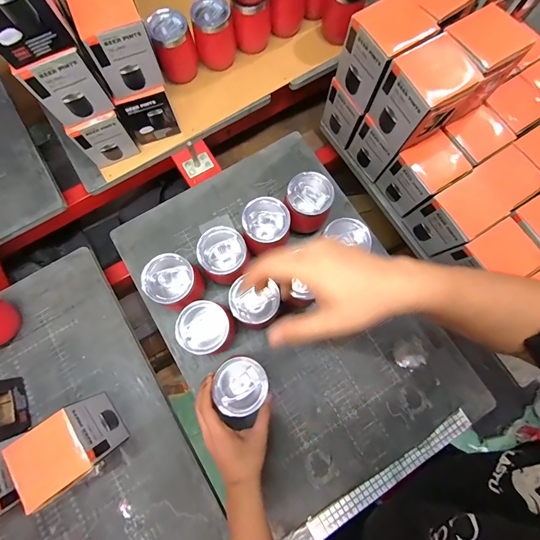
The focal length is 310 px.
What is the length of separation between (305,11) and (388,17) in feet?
1.226

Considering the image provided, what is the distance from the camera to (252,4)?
1.944ft

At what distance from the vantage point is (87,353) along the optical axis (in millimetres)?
568

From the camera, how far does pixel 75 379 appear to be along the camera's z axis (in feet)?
1.848

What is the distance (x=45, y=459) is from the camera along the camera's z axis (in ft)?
1.402

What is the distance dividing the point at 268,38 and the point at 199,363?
70.9 centimetres

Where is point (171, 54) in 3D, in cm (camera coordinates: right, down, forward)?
(-19.9, -43.4, 60.7)

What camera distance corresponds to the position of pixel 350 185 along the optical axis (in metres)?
0.854

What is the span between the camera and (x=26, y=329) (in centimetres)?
57.4

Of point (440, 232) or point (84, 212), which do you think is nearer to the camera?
point (440, 232)

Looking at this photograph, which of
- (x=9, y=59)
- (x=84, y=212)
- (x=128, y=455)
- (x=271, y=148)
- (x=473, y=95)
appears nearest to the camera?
(x=9, y=59)

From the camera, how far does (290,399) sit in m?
0.565

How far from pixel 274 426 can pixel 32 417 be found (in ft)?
1.367

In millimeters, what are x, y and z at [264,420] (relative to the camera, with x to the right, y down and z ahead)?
(-9, 223, 483)

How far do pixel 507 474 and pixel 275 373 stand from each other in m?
0.351

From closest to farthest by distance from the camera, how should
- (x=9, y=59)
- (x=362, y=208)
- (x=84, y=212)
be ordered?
1. (x=9, y=59)
2. (x=84, y=212)
3. (x=362, y=208)

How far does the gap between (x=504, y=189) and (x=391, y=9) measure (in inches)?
13.39

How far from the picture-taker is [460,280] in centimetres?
31.9

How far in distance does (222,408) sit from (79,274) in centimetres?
37.3

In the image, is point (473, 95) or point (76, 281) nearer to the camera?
point (473, 95)

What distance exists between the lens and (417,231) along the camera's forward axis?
1.967ft

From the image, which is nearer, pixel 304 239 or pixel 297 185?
pixel 297 185

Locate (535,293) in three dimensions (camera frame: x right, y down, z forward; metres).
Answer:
(0.281, 0.024, 0.336)
